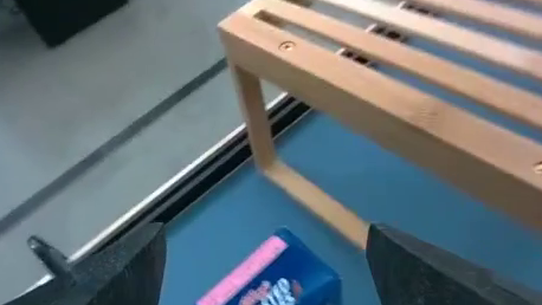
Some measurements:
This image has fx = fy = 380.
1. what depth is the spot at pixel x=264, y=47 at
about 23.5 centimetres
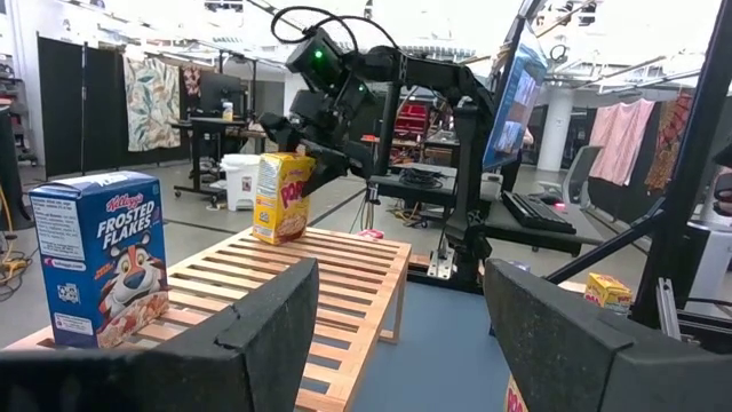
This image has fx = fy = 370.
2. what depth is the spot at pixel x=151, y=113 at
about 541.7 centimetres
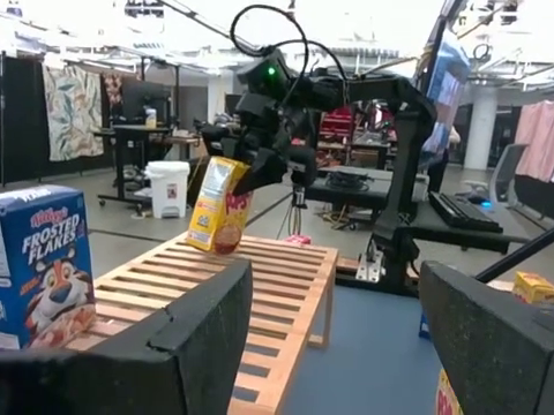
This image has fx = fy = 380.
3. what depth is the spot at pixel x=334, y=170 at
about 142.7 centimetres
